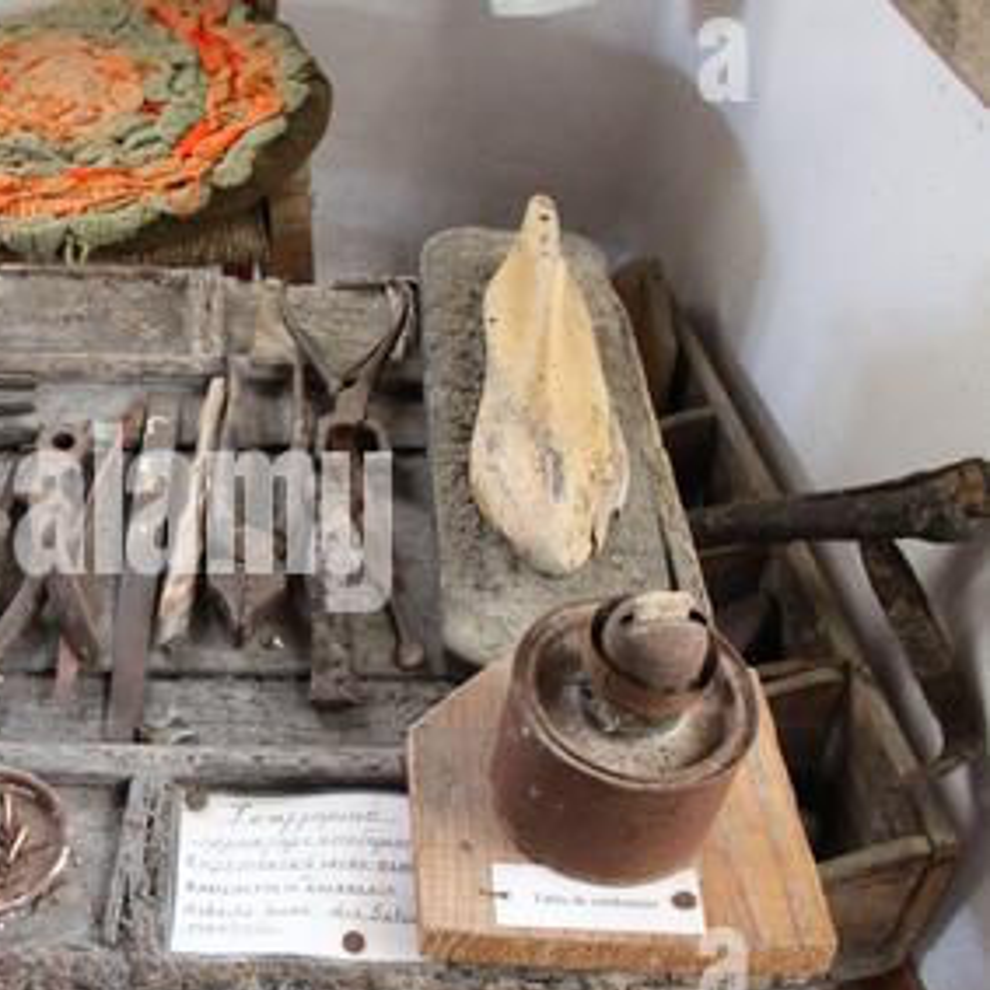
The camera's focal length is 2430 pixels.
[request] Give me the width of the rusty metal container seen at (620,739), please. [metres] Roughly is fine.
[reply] 0.12
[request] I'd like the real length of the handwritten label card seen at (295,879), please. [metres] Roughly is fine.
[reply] 0.10
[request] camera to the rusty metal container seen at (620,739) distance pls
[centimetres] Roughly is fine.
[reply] 98
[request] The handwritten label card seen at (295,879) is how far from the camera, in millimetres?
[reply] 1080
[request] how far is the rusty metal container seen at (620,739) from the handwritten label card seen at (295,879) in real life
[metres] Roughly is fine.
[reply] 0.18
